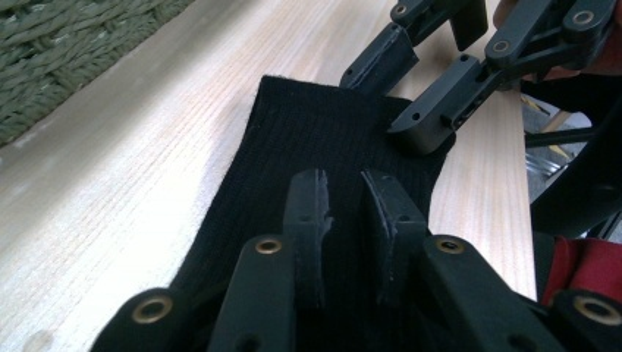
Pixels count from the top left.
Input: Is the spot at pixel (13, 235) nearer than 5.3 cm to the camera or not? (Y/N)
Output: N
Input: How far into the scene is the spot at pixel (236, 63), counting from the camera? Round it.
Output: The depth is 15 cm.
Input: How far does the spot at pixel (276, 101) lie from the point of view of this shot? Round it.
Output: 13 cm from the camera.
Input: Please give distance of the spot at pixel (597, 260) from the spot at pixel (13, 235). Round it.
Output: Close to 30 cm.
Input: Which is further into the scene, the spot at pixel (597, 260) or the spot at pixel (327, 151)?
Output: The spot at pixel (597, 260) sits farther back.
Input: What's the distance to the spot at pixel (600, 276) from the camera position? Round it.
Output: Looks like 20 cm.
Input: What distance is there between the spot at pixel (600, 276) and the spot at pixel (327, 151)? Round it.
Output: Somewhere around 21 cm.
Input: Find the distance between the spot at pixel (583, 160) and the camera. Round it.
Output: The camera is 31 cm from the spot at pixel (583, 160).
